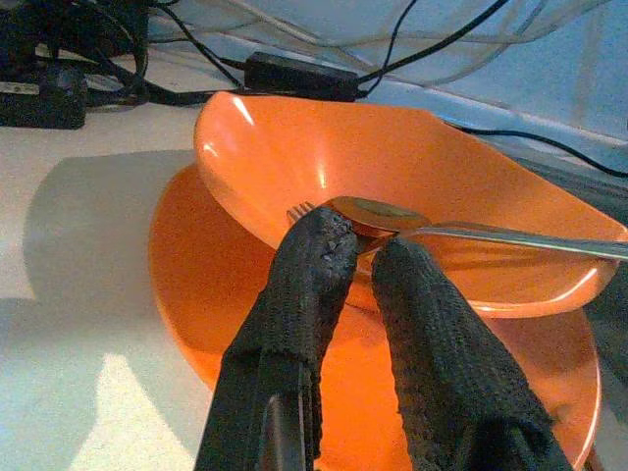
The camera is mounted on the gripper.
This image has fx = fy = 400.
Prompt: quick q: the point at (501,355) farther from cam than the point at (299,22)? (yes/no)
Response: no

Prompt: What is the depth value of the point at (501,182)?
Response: 237 mm

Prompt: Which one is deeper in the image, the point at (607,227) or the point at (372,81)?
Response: the point at (372,81)

